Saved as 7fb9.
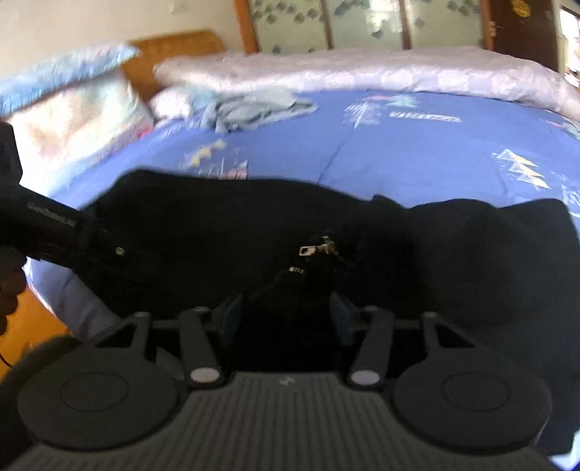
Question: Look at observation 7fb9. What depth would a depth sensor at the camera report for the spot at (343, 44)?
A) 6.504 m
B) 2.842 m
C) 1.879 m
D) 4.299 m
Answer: C)

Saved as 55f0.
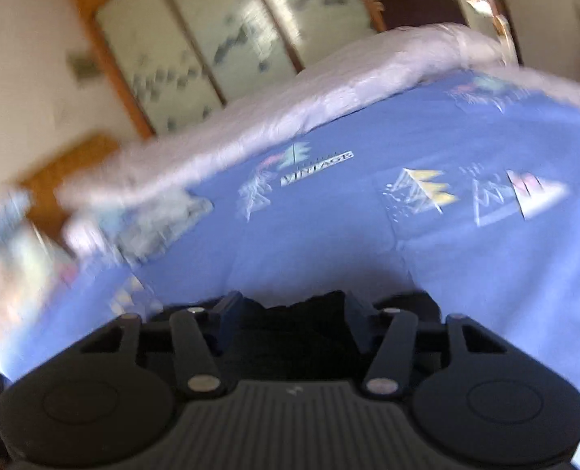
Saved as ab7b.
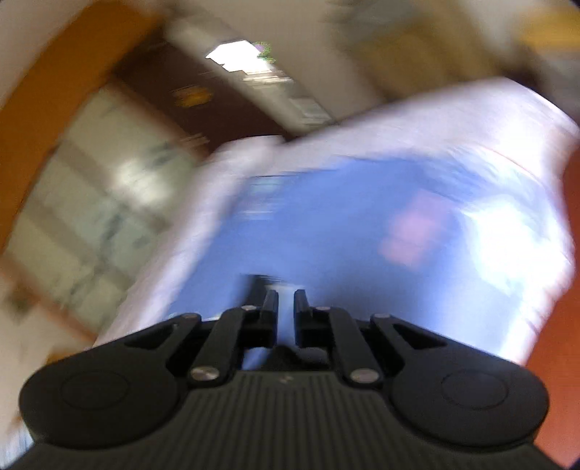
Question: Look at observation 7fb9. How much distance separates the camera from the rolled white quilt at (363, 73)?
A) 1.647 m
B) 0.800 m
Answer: B)

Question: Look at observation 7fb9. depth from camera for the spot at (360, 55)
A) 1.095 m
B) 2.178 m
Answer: A)

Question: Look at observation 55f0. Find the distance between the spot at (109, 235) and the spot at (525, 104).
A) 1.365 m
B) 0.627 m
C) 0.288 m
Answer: A)

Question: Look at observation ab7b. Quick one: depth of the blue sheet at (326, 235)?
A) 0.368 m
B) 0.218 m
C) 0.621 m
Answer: A)

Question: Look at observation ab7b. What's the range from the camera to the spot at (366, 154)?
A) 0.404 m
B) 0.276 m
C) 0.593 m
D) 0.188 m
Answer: A)

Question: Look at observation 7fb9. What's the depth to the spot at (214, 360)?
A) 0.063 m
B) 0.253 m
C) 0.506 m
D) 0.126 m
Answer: A)

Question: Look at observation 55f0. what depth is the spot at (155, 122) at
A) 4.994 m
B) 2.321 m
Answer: B)

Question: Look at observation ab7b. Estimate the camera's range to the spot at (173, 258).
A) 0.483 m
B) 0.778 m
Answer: B)

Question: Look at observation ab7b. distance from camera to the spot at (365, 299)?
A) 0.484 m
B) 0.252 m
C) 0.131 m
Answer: B)

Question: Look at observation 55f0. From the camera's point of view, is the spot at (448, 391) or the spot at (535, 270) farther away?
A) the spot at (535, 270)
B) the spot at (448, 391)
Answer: A)

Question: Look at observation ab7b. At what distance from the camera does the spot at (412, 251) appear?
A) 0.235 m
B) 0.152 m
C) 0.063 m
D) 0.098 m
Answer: A)

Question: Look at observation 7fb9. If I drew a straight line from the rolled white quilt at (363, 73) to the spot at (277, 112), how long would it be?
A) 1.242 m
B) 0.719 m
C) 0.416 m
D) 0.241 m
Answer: C)

